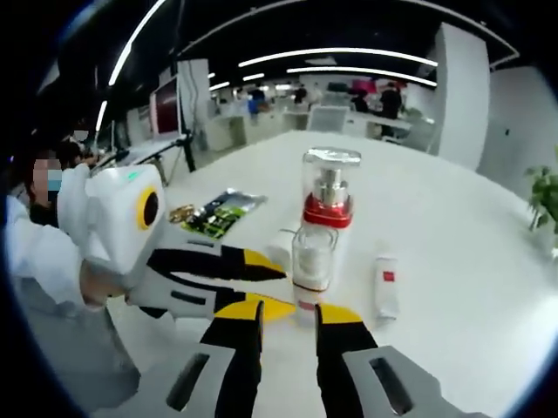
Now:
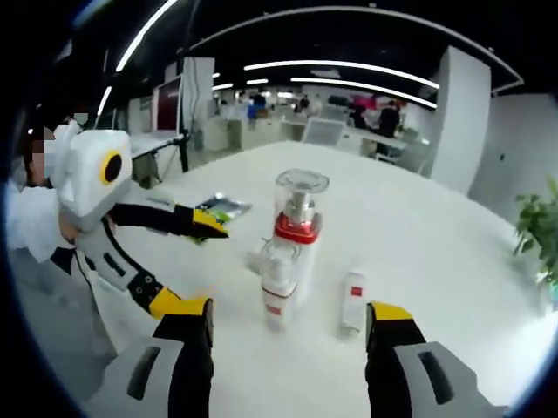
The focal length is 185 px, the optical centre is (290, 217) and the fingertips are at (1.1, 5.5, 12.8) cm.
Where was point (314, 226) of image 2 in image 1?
[347, 208]
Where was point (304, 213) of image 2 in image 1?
[336, 194]
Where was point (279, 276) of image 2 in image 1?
[313, 268]
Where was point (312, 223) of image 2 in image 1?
[345, 205]
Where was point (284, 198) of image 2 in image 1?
[312, 178]
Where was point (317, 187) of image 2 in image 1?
[349, 162]
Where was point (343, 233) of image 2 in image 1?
[365, 218]
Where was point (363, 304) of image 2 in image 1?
[397, 291]
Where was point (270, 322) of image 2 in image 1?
[302, 320]
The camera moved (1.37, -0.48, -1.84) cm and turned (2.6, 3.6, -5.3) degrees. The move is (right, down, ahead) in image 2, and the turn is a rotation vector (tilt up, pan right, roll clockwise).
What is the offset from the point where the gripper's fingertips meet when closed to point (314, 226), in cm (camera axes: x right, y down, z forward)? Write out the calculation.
In image 1: (347, 208)
Lens distortion: small
Without the rotation = (347, 208) rotated by (-2.6, -3.6, 5.3) degrees = (335, 221)
Disparity in x = 335 - 314 = 21 px
Pixels from centre = 335 - 290 = 45 px
Depth = (focal length × move right - pixels from centre × move ahead) / disparity = (185 × 1.37 - 45 × (-1.84)) / 21 = (253.45 - (-82.8)) / 21 = 336.25 / 21 = 16.0 cm
Right of the camera = (x - centre x) × depth / focal length = (314 - 290) × 16.0 / 185 = 2.1 cm
Down from the camera = (y - centre y) × depth / focal length = (226 - 217) × 16.0 / 185 = 0.8 cm
Offset = (right, down, depth) - fingertips = (2.1, 0.8, 16.0) - (1.1, 5.5, 12.8) = (1.0, -4.7, 3.2) cm
Is that point where the fingertips would close? no
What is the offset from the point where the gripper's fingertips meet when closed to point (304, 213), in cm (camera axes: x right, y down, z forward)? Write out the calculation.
In image 1: (336, 194)
Lens distortion: small
Without the rotation = (336, 194) rotated by (-2.6, -3.6, 5.3) degrees = (325, 206)
Disparity in x = 325 - 304 = 21 px
Pixels from centre = 325 - 290 = 35 px
Depth = (focal length × move right - pixels from centre × move ahead) / disparity = (185 × 1.37 - 35 × (-1.84)) / 21 = (253.45 - (-64.4)) / 21 = 317.85 / 21 = 15.1 cm
Right of the camera = (x - centre x) × depth / focal length = (304 - 290) × 15.1 / 185 = 1.1 cm
Down from the camera = (y - centre y) × depth / focal length = (213 - 217) × 15.1 / 185 = -0.3 cm
Offset = (right, down, depth) - fingertips = (1.1, -0.3, 15.1) - (1.1, 5.5, 12.8) = (0.0, -5.8, 2.3) cm
Is that point where the fingertips would close? no
